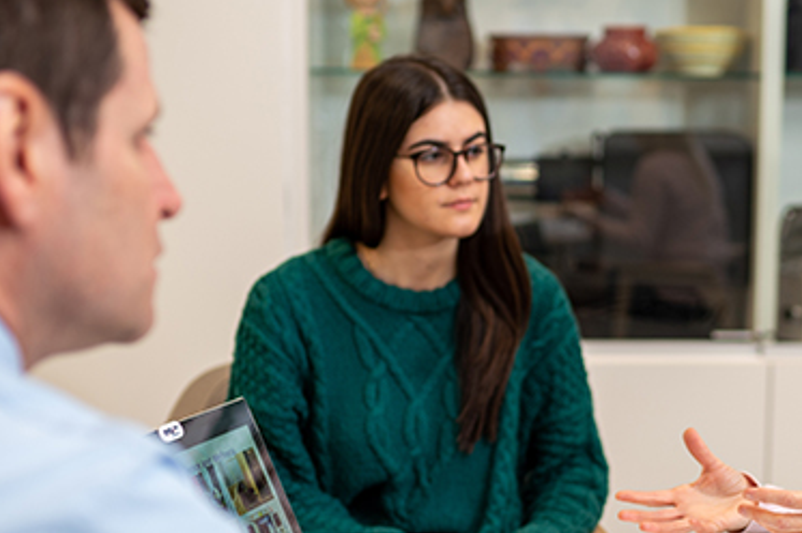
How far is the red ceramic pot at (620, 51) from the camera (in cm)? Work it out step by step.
Endpoints: (591, 51), (657, 51)
Physical size ≈ 16.5 cm
Size in the image = 657 − 591 = 66 px
Focal length ≈ 1140 px
Distance = focal length × physical size / size in the image = 1140 × 16.5 / 66 = 285.0 cm
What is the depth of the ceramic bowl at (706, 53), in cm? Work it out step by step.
Endpoints: (655, 38), (745, 41)
Physical size ≈ 22.6 cm
Size in the image = √((745 − 655)² + (41 − 38)²) = 90 px
Distance = focal length × physical size / size in the image = 1140 × 22.6 / 90 = 286.3 cm
